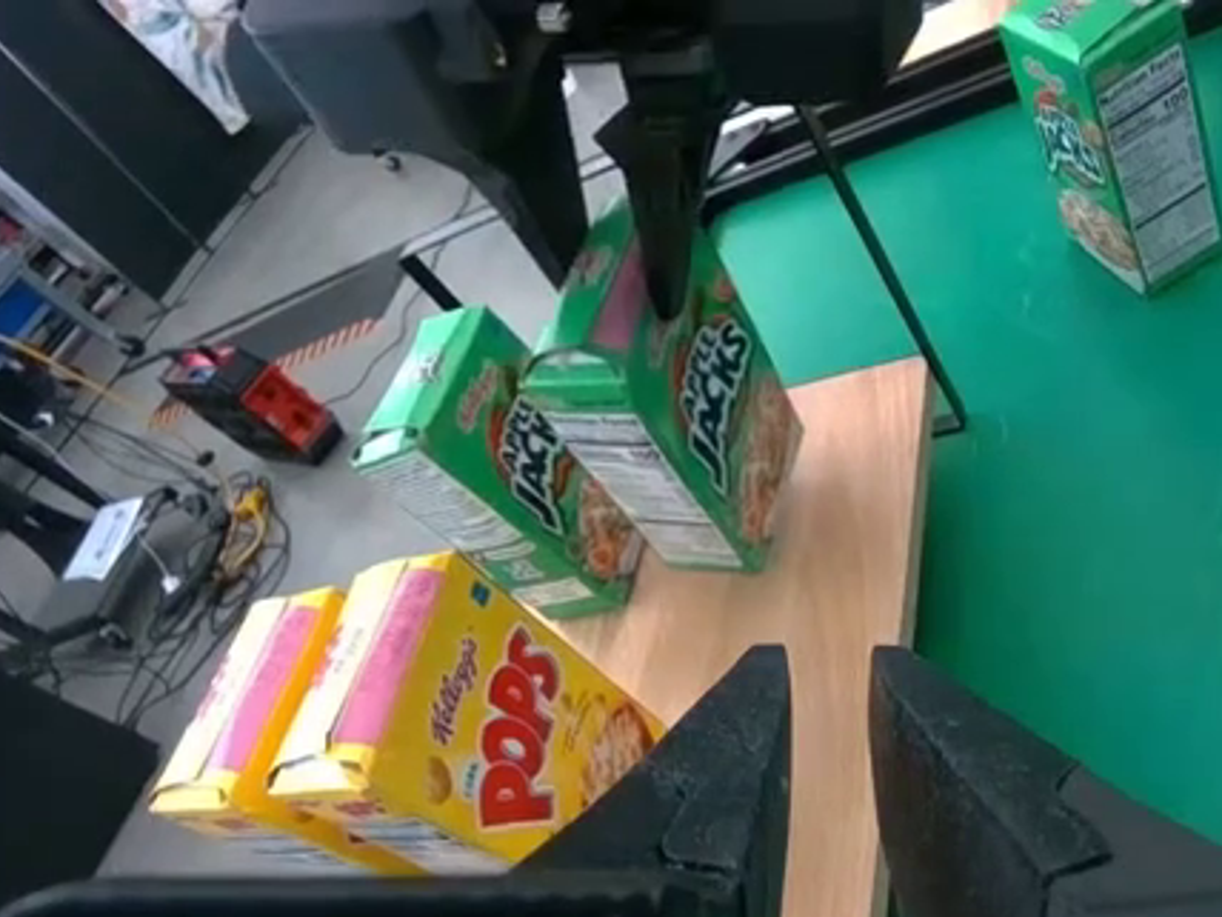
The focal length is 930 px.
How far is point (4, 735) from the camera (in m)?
1.96
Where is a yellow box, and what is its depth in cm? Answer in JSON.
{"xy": [212, 798], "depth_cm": 25.6}
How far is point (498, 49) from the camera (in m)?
0.19
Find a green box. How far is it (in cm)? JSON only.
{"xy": [461, 452], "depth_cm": 34.1}
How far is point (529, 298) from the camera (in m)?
2.78
